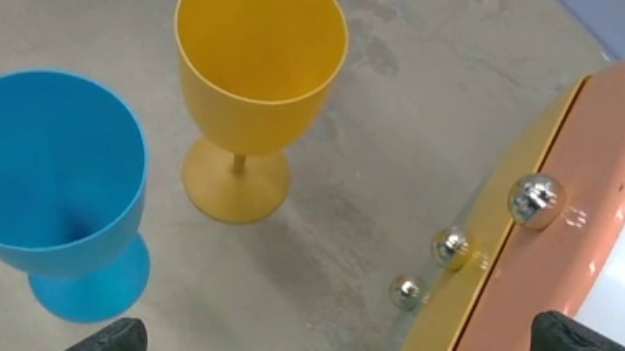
Tell me whether the blue cup at <37, 161> needs to go down or up in the image to reach the yellow cup at <262, 33>.
A. down B. up
Answer: B
Can you tell me which way the gripper should slide sideways to avoid the blue cup at <37, 161>?
A. left B. right
Answer: B
Tell me: right or left, which direction moves the gripper toward the yellow cup at <262, 33>?
A. right B. left
Answer: B
Determine whether a 0.07 m forward translation of the gripper moves the fingertips beyond the point level with the blue cup at <37, 161>.
A. No B. Yes
Answer: A
